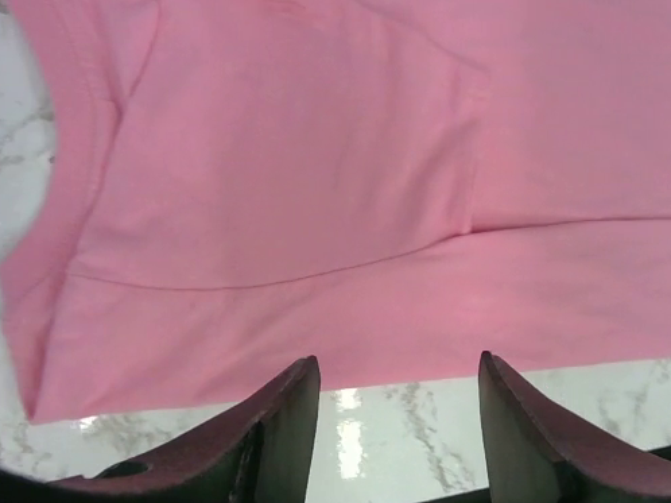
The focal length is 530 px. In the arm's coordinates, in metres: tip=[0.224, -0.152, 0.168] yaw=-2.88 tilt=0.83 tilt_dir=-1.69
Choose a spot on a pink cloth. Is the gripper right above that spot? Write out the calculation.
Pink cloth: pixel (392, 180)
Where the gripper would land: (292, 304)
Offset right in the picture ≈ 0.059 m
Offset up in the picture ≈ 0.071 m
Picture right, in the arm's axes = (cos(yaw), sin(yaw)) = (cos(-2.88), sin(-2.88)) = (-0.966, -0.259)
Picture up, in the arm's axes = (-sin(yaw), cos(yaw)) = (0.259, -0.966)
Move = offset right · picture right + offset up · picture up = 0.059 · (-0.966, -0.259) + 0.071 · (0.259, -0.966) = (-0.039, -0.084) m
New position = tip + move = (0.224, -0.152) + (-0.039, -0.084) = (0.185, -0.236) m
Distance to move = √((-0.039)² + (-0.084)²) = 0.093 m
Lined up (within 0.02 m)? 0.093 ≥ 0.02, so no
